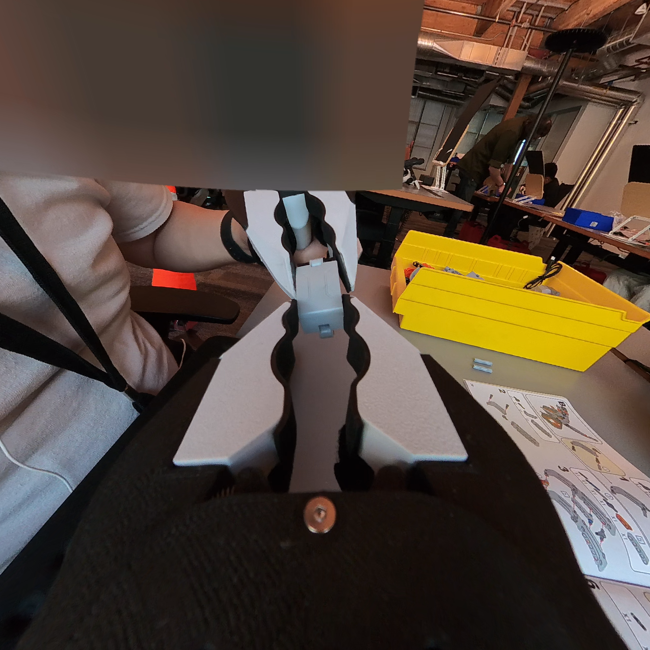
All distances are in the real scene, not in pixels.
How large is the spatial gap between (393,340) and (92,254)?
24.4 centimetres

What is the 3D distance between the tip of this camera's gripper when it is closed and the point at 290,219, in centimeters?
10.5

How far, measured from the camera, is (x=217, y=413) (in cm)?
7.4

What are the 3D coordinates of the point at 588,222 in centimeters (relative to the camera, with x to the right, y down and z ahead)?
(206.5, -80.6, 213.9)

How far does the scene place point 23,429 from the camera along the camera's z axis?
163 millimetres

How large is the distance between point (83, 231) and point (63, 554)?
0.207 meters

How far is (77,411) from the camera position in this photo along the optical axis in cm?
19.3

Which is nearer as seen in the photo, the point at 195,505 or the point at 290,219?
the point at 195,505

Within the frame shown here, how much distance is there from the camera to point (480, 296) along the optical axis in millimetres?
350

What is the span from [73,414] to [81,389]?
0.017 metres

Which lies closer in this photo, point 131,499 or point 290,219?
point 131,499

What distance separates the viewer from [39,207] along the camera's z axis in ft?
0.593

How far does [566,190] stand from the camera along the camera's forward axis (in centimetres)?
349.4

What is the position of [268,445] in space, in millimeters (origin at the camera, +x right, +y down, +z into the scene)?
(-14, 30, 69)

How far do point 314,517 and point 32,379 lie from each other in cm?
20.8

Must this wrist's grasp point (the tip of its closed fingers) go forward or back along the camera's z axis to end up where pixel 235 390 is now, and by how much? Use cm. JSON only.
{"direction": "back", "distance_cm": 7.2}

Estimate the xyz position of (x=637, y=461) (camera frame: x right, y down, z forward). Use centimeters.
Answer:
(30.7, 13.4, 26.7)

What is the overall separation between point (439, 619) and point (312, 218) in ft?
0.756

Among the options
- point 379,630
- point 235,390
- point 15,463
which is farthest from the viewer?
point 15,463

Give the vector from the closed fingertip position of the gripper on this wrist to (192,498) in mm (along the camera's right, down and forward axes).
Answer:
(-26, 49, -97)

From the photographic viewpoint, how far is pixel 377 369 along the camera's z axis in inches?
3.50

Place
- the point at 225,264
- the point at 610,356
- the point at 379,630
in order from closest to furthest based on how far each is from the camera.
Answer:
the point at 379,630 → the point at 225,264 → the point at 610,356

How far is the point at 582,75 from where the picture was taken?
465.4 cm

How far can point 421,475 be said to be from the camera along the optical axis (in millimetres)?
61

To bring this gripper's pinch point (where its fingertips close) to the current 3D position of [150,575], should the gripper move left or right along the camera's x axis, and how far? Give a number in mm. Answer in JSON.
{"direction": "left", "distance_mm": 26}

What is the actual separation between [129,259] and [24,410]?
0.845ft
